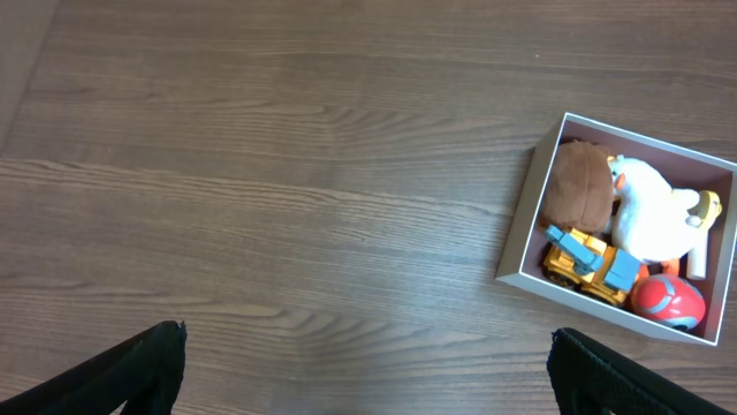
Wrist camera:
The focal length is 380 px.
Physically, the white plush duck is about 4.2 inches in length.
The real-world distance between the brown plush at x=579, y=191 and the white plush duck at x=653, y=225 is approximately 3.7 inches.
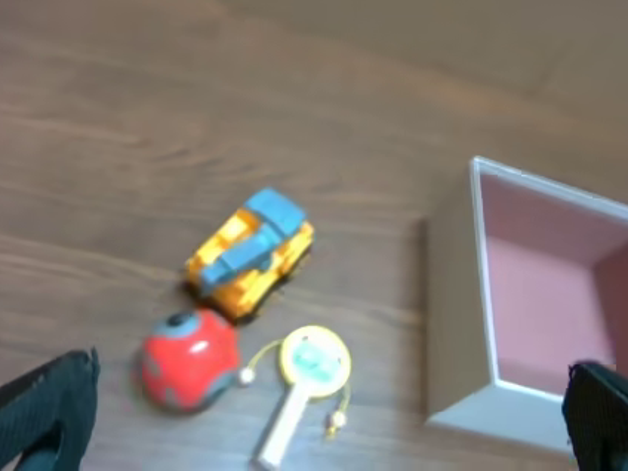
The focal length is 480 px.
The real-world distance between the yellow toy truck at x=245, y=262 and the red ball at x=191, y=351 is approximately 2.3 inches.
